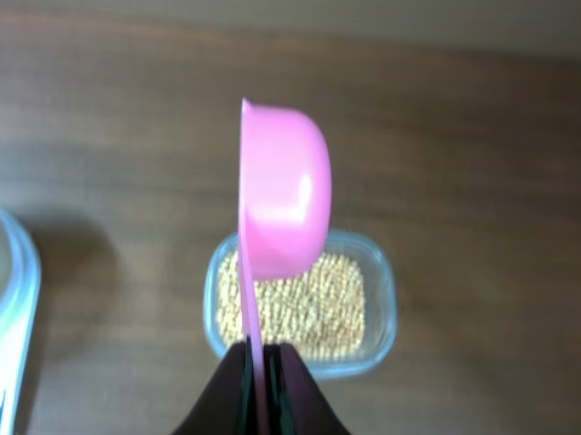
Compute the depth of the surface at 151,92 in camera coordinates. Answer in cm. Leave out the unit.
45

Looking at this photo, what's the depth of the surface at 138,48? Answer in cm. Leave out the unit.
47

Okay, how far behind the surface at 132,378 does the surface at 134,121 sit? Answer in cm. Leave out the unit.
8

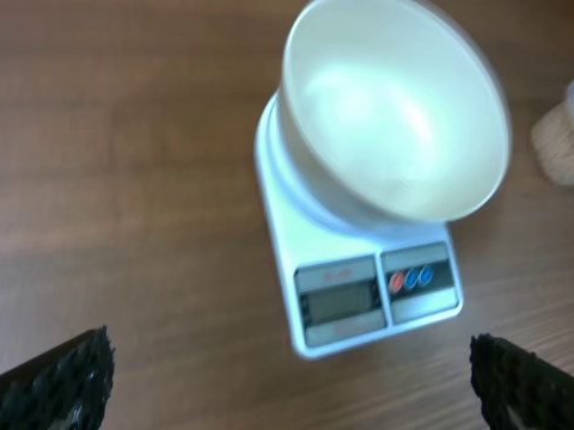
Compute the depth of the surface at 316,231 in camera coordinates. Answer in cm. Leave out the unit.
28

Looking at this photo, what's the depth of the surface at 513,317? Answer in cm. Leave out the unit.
35

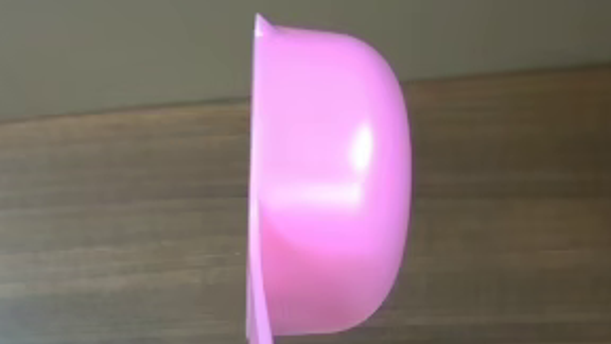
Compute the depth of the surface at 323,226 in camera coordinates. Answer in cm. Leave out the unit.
12

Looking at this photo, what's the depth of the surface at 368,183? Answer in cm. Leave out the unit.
12

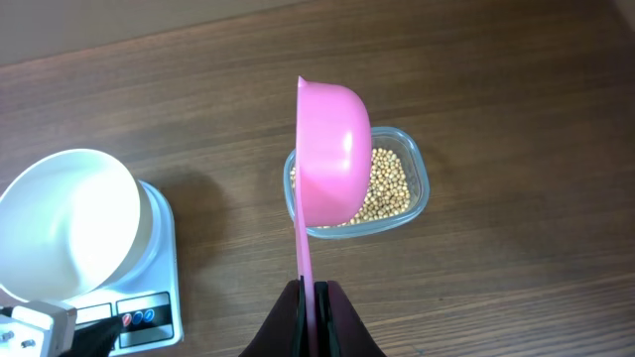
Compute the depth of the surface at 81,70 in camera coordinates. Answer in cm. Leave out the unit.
53

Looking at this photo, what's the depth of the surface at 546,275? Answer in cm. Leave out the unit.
39

